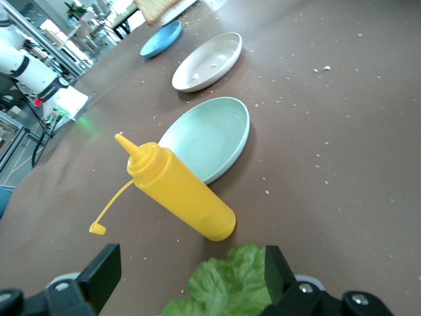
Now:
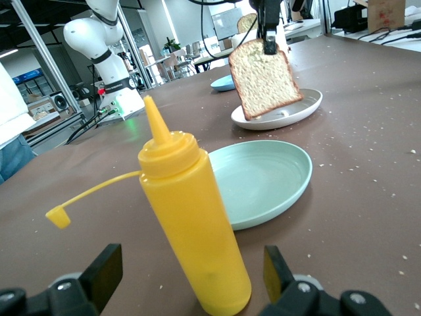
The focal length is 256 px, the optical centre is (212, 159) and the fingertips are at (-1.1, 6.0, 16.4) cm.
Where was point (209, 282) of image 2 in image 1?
[206, 223]
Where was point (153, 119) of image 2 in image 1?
[124, 143]
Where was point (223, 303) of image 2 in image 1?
[220, 230]
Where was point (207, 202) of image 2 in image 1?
[184, 179]
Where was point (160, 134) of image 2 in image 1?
[135, 151]
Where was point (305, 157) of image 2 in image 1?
[242, 106]
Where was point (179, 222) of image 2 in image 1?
[172, 198]
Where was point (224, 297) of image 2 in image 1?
[219, 227]
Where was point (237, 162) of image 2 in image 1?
[194, 127]
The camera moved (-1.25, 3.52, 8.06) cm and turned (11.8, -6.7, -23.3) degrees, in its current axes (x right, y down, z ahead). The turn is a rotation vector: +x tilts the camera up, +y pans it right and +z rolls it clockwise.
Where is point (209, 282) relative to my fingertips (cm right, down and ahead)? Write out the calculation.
Match in image 1: (206, 223)
Lens distortion: small
Without the rotation = (206, 223) rotated by (-11.8, 6.7, 23.3) degrees = (198, 279)
Shift in x = 198 − 209 = -11 px
Pixels from centre = 198 − 212 = -14 px
Depth = (focal length × move right − pixels from centre × move ahead) / shift = (256 × (-1.25) − (-14) × 8.06) / (-11) = (-320 − (-112.84)) / (-11) = -207.16 / (-11) = 18.8 cm
Right of the camera = (x − centre x) × depth / focal length = (209 − 212) × 18.8 / 256 = -0.2 cm
Down from the camera = (y − centre y) × depth / focal length = (282 − 159) × 18.8 / 256 = 9.0 cm
From the fingertips = (right, down, depth) − fingertips = (-0.2, 9.0, 18.8) − (-1.1, 6.0, 16.4) = (0.9, 3.0, 2.4) cm
Between the fingers? no
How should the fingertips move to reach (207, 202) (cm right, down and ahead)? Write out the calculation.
Match in image 1: (184, 179)
Lens distortion: small
Without the rotation = (184, 179) rotated by (-11.8, 6.7, 23.3) degrees = (196, 225)
Shift in y = 225 − 202 = 23 px
Pixels from centre = 225 − 159 = 66 px
Depth = (focal length × move down − pixels from centre × move ahead) / shift = (256 × 3.52 − 66 × 8.06) / 23 = (901.12 − 531.96) / 23 = 369.16 / 23 = 16.1 cm
Right of the camera = (x − centre x) × depth / focal length = (207 − 212) × 16.1 / 256 = -0.3 cm
Down from the camera = (y − centre y) × depth / focal length = (202 − 159) × 16.1 / 256 = 2.7 cm
From the fingertips = (right, down, depth) − fingertips = (-0.3, 2.7, 16.1) − (-1.1, 6.0, 16.4) = (0.8, -3.3, -0.3) cm
Between the fingers? no
